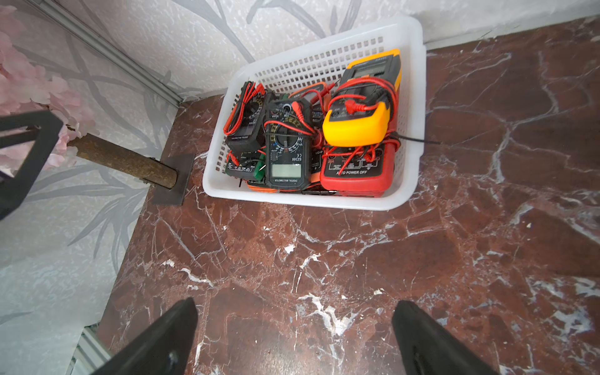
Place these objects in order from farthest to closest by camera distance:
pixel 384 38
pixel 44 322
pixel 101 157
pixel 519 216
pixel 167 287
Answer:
pixel 44 322, pixel 167 287, pixel 101 157, pixel 384 38, pixel 519 216

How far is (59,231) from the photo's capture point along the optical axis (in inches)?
22.17

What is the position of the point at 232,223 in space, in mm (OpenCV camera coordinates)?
(-135, 73, 471)

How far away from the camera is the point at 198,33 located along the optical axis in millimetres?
508

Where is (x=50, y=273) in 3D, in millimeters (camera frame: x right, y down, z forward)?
(-638, 209, 553)

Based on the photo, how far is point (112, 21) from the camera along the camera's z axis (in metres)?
0.528

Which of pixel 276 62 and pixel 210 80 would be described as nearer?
pixel 276 62

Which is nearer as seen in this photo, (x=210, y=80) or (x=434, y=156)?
(x=434, y=156)

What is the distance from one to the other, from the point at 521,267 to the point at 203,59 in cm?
74.2

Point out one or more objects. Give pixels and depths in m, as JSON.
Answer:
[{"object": "white perforated basket", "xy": [292, 199], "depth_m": 0.293}, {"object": "yellow multimeter", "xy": [357, 127], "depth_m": 0.211}]

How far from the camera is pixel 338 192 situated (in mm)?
292

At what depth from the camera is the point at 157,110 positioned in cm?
74.6

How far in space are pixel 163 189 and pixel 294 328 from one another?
523 millimetres

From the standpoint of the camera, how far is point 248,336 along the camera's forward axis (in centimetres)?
37.7

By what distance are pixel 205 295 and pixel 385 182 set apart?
1.370ft

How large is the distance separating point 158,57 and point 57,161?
39.7 centimetres

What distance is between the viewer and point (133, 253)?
613mm

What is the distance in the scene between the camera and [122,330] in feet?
1.762
